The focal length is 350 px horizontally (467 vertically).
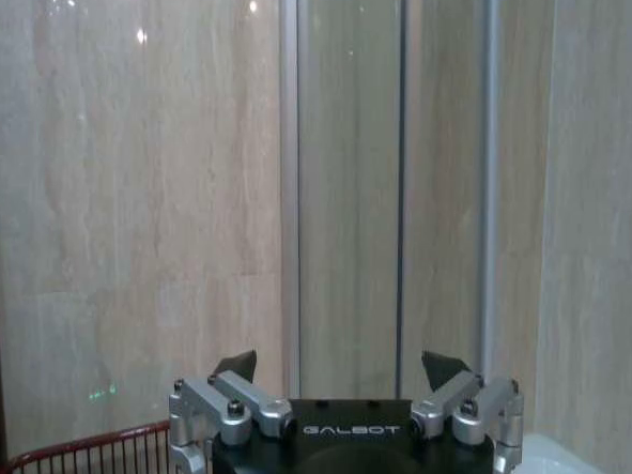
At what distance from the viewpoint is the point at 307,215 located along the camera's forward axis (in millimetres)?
779

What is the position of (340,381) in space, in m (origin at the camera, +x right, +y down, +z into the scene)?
(0.062, 0.267, 0.853)

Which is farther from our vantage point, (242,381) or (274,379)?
(274,379)

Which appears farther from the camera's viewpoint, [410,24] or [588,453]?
[588,453]

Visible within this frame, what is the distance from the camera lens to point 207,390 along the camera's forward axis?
149 millimetres

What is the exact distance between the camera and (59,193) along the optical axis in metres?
0.629

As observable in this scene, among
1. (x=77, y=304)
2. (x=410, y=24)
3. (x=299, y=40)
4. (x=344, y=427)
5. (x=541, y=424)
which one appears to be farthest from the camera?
(x=541, y=424)

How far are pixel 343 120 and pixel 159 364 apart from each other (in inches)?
21.84

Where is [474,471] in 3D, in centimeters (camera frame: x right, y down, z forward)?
(5.6, 6.2, 12.0)

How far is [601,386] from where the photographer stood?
0.928 metres

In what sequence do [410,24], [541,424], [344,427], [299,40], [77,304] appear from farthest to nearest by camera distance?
[541,424] > [299,40] > [77,304] > [410,24] > [344,427]

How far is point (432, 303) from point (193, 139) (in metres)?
0.685

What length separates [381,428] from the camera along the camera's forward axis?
0.135 m

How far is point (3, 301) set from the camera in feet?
2.005

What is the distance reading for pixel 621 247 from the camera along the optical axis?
0.894 metres

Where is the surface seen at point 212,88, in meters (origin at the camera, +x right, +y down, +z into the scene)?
(-0.209, -0.226, 0.710)

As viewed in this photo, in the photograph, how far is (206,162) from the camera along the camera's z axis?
71.5 cm

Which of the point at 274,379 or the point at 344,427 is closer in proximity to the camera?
the point at 344,427

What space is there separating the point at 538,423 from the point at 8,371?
1.370 metres

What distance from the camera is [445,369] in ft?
0.561

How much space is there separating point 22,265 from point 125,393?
0.248 metres

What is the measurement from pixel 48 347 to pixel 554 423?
1.315 metres

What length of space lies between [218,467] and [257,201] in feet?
2.134
